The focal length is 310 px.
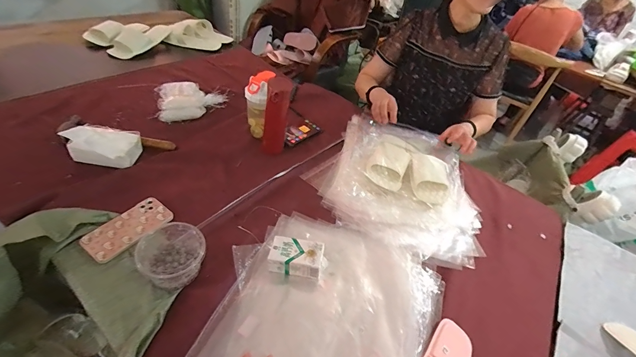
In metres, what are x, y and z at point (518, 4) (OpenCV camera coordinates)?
(1.464, -1.278, 2.250)

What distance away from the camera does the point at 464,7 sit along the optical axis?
0.948m

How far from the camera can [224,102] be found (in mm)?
1041

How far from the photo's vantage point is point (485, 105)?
1.073 meters

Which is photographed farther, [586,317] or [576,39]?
[576,39]

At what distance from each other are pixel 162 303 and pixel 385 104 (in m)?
0.768

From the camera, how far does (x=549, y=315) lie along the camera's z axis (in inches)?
26.04

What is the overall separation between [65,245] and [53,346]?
229 mm

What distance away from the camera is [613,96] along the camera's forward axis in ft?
6.305

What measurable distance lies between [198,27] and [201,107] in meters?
0.559

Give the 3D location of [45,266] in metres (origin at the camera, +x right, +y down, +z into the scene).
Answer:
(-0.518, 0.166, 0.584)

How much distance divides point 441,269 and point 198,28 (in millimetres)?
1267

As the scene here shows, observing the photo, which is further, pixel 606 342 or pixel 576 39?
pixel 576 39

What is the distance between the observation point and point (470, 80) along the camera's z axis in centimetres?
103.6

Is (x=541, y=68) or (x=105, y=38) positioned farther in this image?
(x=541, y=68)

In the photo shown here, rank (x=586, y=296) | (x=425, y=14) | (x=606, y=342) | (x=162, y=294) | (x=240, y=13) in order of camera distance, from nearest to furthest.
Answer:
(x=162, y=294)
(x=606, y=342)
(x=586, y=296)
(x=425, y=14)
(x=240, y=13)

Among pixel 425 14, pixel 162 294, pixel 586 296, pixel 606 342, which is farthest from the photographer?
pixel 425 14

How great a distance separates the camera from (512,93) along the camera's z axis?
207.1cm

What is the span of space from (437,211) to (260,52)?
4.737 ft

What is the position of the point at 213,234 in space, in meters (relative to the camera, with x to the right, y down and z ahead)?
(-0.227, 0.121, 0.668)

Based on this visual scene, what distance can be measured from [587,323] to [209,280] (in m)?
0.807

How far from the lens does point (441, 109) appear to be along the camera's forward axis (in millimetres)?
1086

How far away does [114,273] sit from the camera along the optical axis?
22.70 inches
